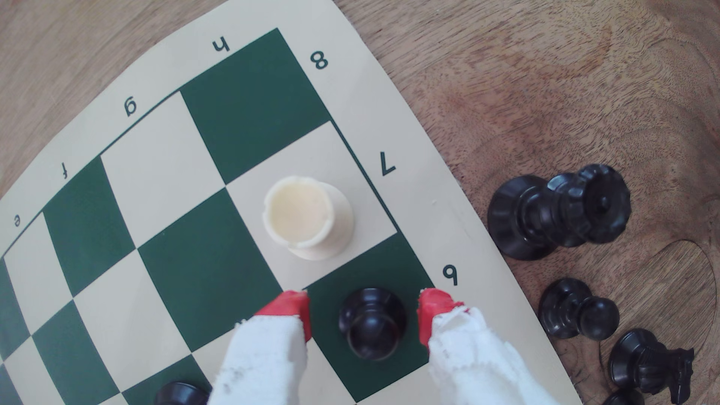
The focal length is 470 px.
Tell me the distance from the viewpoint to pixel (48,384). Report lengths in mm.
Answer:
about 124 mm
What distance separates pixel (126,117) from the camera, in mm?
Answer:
about 133 mm
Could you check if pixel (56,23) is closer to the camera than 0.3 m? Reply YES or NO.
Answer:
YES
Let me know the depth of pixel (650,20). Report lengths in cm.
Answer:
about 14.0 cm
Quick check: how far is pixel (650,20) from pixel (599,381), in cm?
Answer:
about 14.0 cm
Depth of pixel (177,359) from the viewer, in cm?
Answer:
about 12.6 cm
